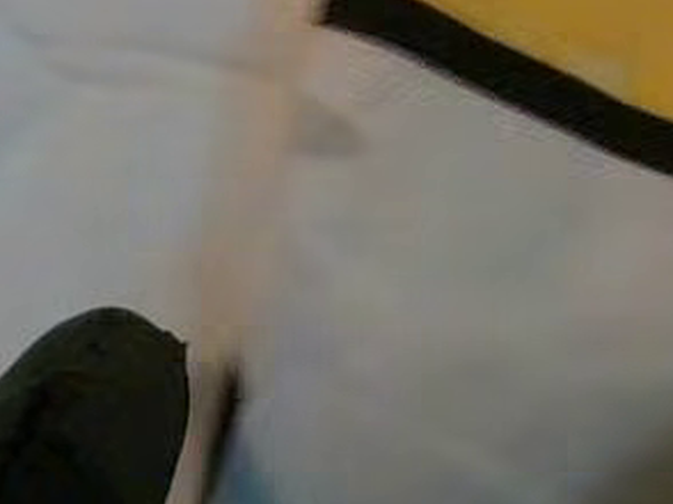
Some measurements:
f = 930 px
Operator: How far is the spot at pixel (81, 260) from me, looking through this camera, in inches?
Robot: 4.7 inches from the camera.
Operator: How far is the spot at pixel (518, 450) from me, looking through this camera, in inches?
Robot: 4.2 inches from the camera.
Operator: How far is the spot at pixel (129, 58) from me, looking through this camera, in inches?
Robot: 4.6 inches from the camera.
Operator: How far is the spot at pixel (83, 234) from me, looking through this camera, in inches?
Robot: 4.7 inches from the camera.
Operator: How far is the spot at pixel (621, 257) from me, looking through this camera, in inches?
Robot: 3.9 inches from the camera.
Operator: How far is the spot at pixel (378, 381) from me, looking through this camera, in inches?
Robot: 4.2 inches from the camera.
